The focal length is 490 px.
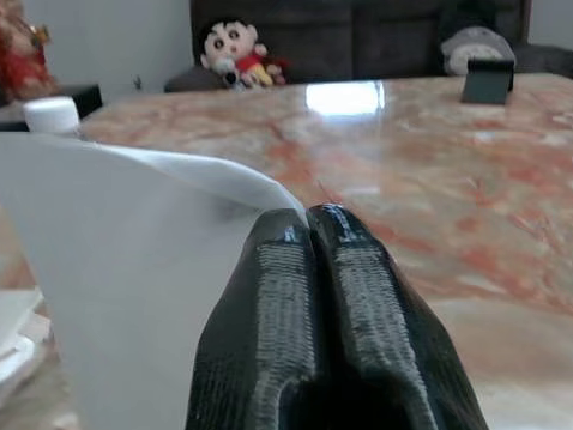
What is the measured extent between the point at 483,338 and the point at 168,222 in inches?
8.83

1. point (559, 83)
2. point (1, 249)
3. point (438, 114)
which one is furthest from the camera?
point (559, 83)

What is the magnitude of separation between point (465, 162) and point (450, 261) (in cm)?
20.2

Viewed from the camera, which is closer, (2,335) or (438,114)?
(2,335)

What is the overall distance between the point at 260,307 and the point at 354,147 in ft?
1.736

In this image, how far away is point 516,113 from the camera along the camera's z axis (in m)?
0.672

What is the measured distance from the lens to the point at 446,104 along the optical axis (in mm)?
733

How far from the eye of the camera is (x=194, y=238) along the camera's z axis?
0.113 metres

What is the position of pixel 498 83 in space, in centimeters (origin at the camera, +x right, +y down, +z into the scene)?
(32.0, -20.0, 73.3)

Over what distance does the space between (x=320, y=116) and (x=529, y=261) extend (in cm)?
42.5

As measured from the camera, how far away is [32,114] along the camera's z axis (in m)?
0.268

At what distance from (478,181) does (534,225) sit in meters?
0.093

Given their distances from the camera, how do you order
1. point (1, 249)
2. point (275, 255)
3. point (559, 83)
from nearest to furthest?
point (275, 255), point (1, 249), point (559, 83)

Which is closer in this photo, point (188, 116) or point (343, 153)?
point (343, 153)

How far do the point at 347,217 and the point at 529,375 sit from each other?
8.42 inches

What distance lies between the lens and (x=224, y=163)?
0.101 meters

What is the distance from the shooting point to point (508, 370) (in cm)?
25.6

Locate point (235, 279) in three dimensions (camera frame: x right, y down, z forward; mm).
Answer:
(-7, 9, 71)

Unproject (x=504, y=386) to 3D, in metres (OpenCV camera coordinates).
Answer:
(0.107, 0.084, 0.246)

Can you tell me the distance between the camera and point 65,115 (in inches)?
10.80

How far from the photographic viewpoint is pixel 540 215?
0.402m

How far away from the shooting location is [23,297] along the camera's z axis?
0.270 m

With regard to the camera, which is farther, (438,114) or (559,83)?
(559,83)
